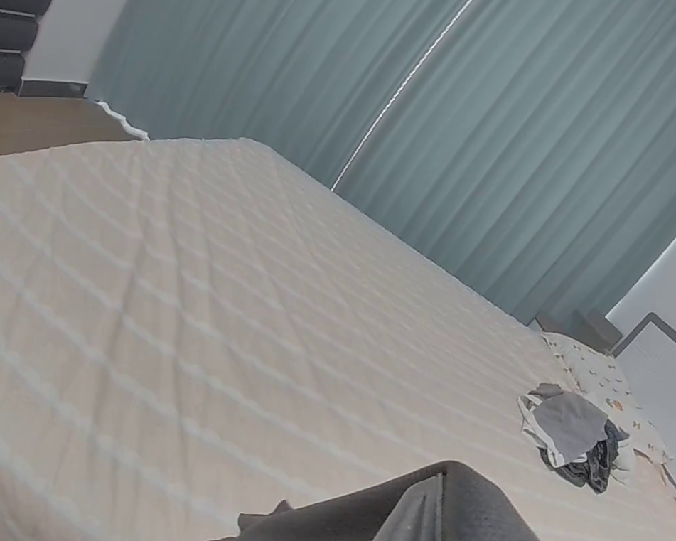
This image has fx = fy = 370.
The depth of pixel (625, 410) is 99 centimetres.
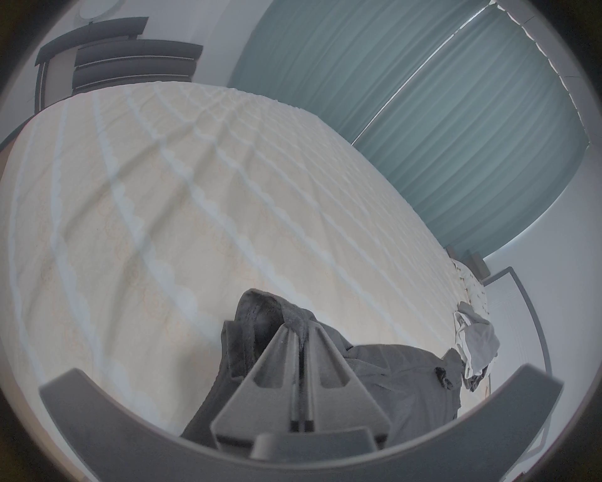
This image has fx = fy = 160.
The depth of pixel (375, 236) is 35 centimetres.
